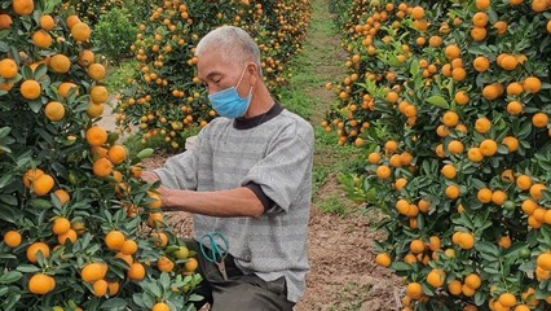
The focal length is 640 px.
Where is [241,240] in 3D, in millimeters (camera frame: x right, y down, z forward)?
(-162, 390, 2970)

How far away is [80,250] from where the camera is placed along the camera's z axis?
71.9 inches

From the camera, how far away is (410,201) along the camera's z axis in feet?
10.1

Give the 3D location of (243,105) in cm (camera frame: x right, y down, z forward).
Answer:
(-15, -23, 294)

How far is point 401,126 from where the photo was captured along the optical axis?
3254 millimetres

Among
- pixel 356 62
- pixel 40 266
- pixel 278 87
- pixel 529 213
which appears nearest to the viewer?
pixel 40 266

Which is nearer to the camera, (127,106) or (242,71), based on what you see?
(242,71)

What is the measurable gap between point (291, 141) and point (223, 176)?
1.40ft

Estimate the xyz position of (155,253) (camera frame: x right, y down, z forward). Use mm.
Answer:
(-409, 333, 2162)

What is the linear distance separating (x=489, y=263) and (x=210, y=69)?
57.1 inches

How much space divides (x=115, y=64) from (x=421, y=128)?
32.7ft

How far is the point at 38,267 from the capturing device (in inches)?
69.2

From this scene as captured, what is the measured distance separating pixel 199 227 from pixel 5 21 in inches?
64.7

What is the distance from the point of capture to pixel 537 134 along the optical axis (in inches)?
115

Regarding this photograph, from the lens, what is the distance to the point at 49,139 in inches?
72.1

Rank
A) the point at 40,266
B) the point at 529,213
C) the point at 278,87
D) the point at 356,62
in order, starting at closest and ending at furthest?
the point at 40,266 < the point at 529,213 < the point at 356,62 < the point at 278,87

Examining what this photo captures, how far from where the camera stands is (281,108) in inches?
122

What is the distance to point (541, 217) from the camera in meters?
2.65

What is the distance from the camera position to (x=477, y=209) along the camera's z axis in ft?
9.61

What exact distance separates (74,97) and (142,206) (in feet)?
1.67

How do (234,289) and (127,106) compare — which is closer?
(234,289)

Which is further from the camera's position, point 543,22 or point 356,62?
point 356,62

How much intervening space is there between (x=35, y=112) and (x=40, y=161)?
18 cm
